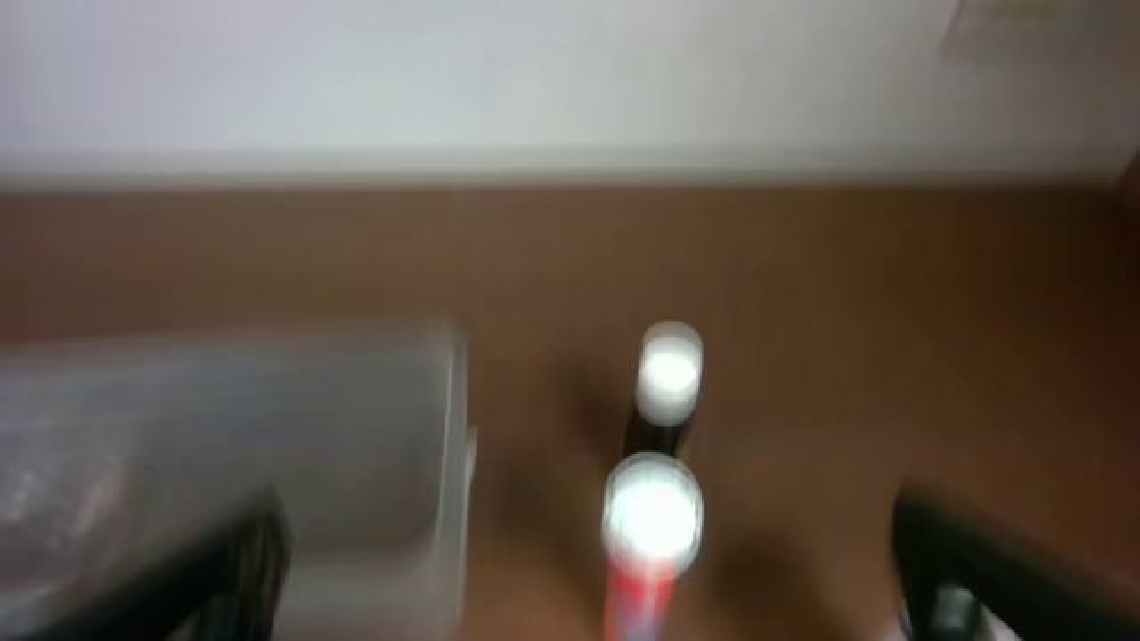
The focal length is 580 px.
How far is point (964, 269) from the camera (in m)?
0.503
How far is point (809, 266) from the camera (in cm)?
51.2
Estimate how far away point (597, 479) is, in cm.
35.9
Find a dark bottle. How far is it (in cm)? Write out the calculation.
Location: (670, 353)
Endpoints: (636, 386), (698, 398)
Size in the image = √((698 - 636)² + (398 - 386)²) = 63 px
True size ≈ 3.0 cm
Distance from the camera = focal length × true size / size in the image = 580 × 3.0 / 63 = 27.6 cm
